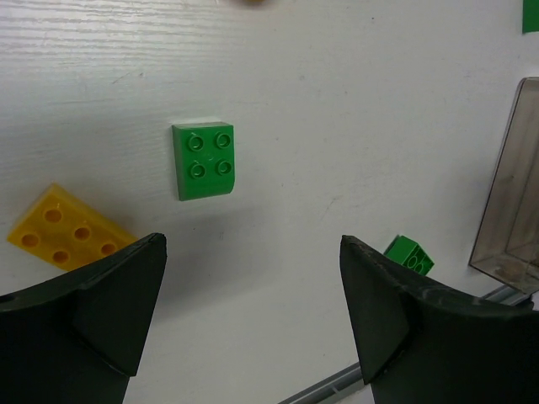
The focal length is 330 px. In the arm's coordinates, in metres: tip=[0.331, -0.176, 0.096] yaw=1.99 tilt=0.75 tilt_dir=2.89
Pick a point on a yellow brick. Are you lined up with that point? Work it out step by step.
Yellow brick: at (61, 231)
Spot straight below the gripper: (201, 202)
Error right in the image ≈ -0.077 m
Error up in the image ≈ -0.002 m
Image right, in the arm's axes = (cos(yaw), sin(yaw)) = (cos(1.99), sin(1.99)) = (-0.407, 0.913)
Image up, in the arm's axes = (-sin(yaw), cos(yaw)) = (-0.913, -0.407)
Move = error right · image right + error up · image up = -0.077 · (-0.407, 0.913) + (-0.002) · (-0.913, -0.407) = (0.033, -0.069) m
Target = tip + move = (0.331, -0.176) + (0.033, -0.069) = (0.364, -0.245) m
Length of the move = √(0.033² + (-0.069)²) = 0.076 m
Lined up (within 0.02 m)? 0.076 ≥ 0.02, so no
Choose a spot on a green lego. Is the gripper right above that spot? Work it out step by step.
Green lego: at (203, 145)
Spot straight below the gripper: (201, 202)
Error right in the image ≈ 0.000 m
Error up in the image ≈ 0.036 m
Image right, in the arm's axes = (cos(yaw), sin(yaw)) = (cos(1.99), sin(1.99)) = (-0.407, 0.913)
Image up, in the arm's axes = (-sin(yaw), cos(yaw)) = (-0.913, -0.407)
Move = error right · image right + error up · image up = 0.000 · (-0.407, 0.913) + 0.036 · (-0.913, -0.407) = (-0.033, -0.015) m
Target = tip + move = (0.331, -0.176) + (-0.033, -0.015) = (0.298, -0.191) m
Length of the move = √((-0.033)² + (-0.015)²) = 0.036 m
Lined up (within 0.02 m)? 0.036 ≥ 0.02, so no
